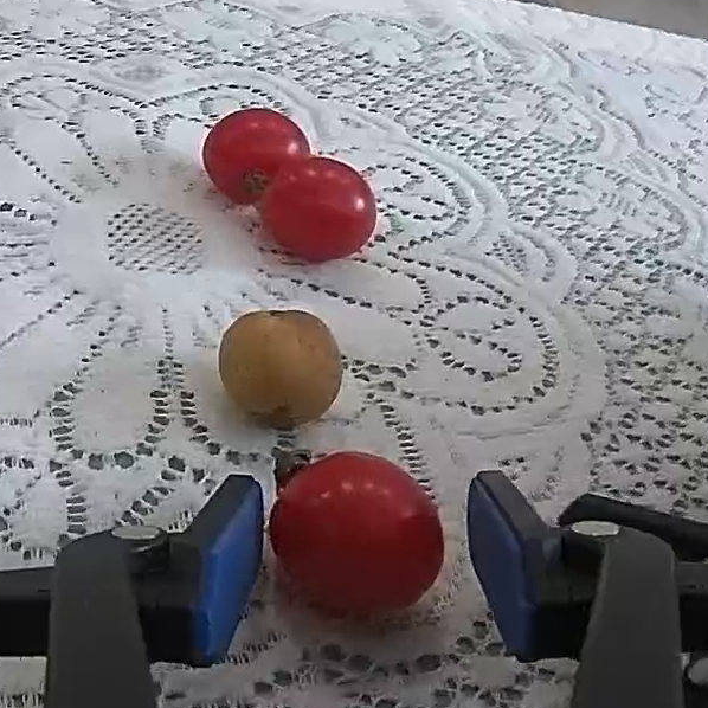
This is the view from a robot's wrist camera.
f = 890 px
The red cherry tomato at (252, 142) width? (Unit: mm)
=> approx. 29 millimeters
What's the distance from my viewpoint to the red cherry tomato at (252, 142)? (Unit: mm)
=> approx. 255 millimeters
